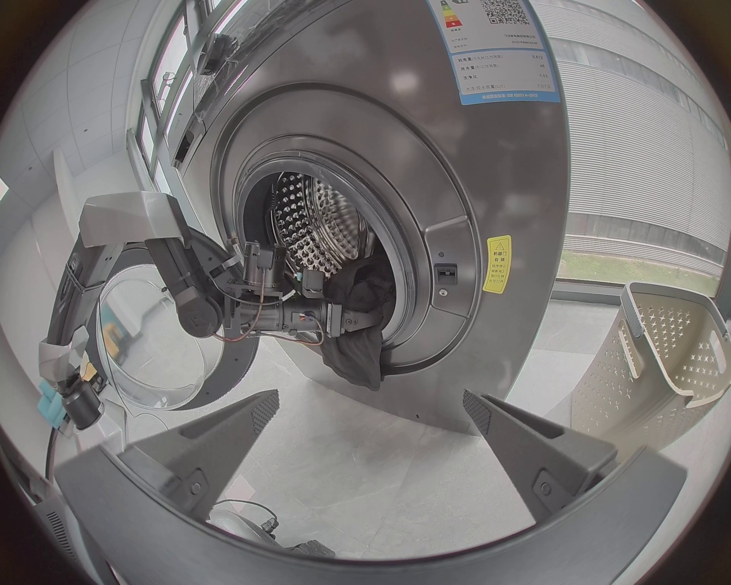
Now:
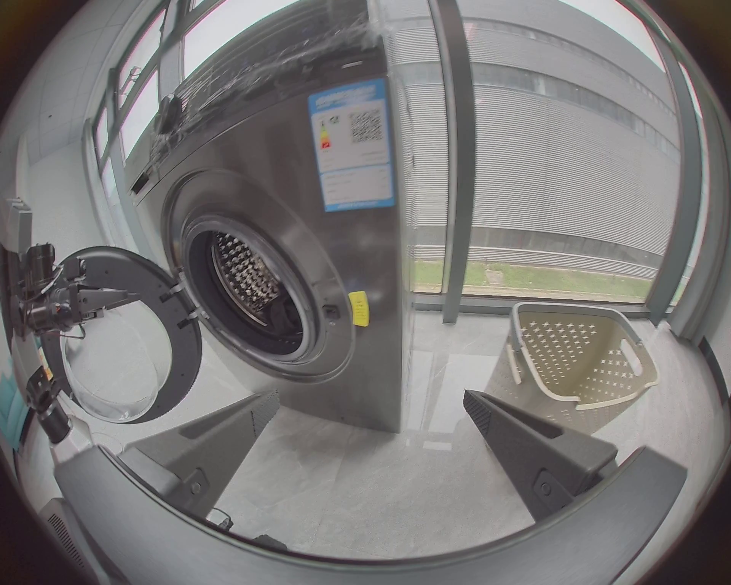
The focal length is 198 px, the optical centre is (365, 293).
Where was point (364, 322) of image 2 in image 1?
[500, 287]
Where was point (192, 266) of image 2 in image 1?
[247, 231]
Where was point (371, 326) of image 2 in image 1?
[505, 292]
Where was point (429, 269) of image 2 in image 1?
hidden
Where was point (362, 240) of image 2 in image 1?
[517, 150]
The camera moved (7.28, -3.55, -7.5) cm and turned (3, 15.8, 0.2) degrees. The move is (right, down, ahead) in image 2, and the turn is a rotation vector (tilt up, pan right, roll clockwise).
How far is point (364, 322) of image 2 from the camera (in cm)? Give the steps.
Match in image 1: (500, 287)
Lens distortion: too large to triangulate
Estimated depth ≈ 25.8 cm
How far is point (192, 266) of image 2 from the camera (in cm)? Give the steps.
Match in image 1: (247, 231)
Lens distortion: too large to triangulate
Estimated depth ≈ 31.9 cm
